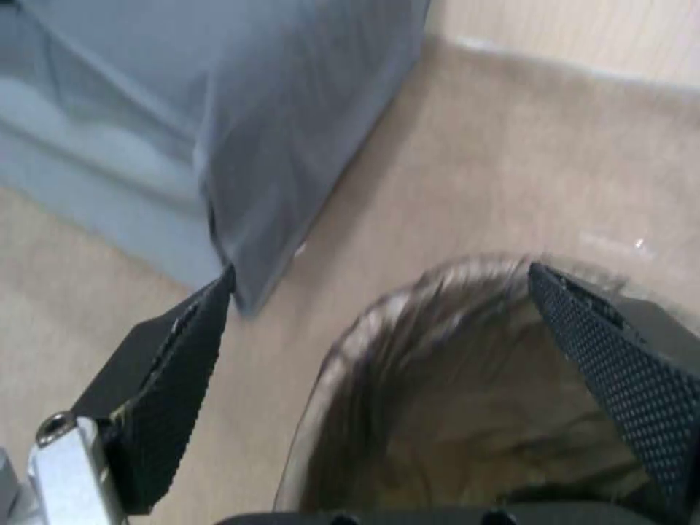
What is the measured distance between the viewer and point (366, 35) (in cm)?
45.4

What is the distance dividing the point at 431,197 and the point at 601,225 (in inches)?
11.36

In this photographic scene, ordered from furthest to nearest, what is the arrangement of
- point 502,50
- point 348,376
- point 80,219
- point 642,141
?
point 502,50 > point 642,141 > point 80,219 > point 348,376

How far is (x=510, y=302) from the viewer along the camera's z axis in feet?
0.720

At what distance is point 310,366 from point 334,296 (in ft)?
0.304

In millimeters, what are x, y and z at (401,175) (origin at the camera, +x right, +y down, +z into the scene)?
(98, -130, 668)

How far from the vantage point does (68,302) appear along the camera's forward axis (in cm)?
51.0

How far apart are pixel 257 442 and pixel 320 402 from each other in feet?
0.924

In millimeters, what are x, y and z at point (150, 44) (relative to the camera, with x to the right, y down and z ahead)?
(-160, -136, 285)

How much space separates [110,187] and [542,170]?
71.4 centimetres

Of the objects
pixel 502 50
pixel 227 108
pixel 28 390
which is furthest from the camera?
pixel 502 50

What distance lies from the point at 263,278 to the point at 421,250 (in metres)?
0.276

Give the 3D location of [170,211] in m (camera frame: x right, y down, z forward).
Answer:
(-0.208, -0.051, 0.416)

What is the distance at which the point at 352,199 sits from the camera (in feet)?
2.080

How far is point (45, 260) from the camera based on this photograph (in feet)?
1.794

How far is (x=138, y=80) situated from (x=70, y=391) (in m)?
0.331

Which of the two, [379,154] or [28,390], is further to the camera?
[379,154]

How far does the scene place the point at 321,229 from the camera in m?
0.597

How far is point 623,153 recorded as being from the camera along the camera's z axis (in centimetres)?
70.2

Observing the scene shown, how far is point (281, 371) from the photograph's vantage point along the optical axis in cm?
46.3

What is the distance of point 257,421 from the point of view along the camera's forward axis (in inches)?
16.95

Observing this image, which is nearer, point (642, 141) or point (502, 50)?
point (642, 141)
